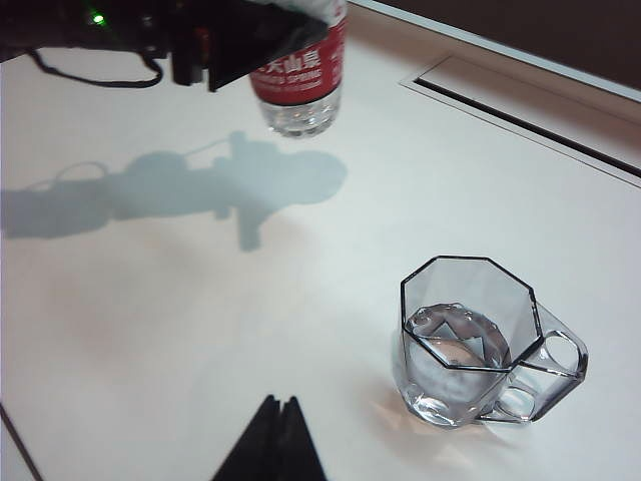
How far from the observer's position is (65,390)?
0.350 metres

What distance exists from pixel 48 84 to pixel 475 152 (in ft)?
1.943

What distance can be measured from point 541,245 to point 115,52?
2.179 feet

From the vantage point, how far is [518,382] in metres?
0.321

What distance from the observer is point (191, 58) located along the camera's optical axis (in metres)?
0.272

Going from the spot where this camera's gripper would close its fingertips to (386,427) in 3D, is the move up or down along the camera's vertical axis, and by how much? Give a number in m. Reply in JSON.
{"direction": "down", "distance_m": 0.096}

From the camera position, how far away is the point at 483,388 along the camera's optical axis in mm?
265

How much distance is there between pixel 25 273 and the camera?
426 mm

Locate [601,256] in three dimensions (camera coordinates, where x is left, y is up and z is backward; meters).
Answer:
(-0.250, -0.015, -0.417)

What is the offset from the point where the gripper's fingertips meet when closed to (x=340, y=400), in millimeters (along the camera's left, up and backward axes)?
(-19, -82, -242)

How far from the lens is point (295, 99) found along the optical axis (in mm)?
330

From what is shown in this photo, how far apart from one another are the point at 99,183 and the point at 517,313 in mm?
444

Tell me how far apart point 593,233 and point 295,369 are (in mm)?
307

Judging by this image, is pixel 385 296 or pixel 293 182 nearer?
pixel 385 296

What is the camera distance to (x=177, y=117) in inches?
23.10

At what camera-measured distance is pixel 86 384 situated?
352 mm

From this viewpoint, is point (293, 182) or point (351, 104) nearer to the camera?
point (293, 182)

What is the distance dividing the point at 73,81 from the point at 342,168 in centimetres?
43.0

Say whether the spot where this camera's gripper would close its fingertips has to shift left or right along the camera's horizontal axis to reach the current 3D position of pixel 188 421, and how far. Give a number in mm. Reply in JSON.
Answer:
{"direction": "left", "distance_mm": 91}

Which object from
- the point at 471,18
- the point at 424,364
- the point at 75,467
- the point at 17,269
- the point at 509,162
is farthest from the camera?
the point at 471,18

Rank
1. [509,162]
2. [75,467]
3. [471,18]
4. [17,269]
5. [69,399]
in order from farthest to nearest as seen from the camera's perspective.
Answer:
[471,18] → [509,162] → [17,269] → [69,399] → [75,467]

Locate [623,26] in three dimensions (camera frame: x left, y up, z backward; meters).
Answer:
(-0.343, 0.245, -0.523)

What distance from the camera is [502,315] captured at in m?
0.300

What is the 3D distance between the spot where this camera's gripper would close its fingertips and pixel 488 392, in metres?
0.211

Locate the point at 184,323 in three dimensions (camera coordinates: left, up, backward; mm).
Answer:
(119, -71, -385)

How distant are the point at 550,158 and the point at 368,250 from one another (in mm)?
243

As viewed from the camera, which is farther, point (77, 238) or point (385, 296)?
point (77, 238)
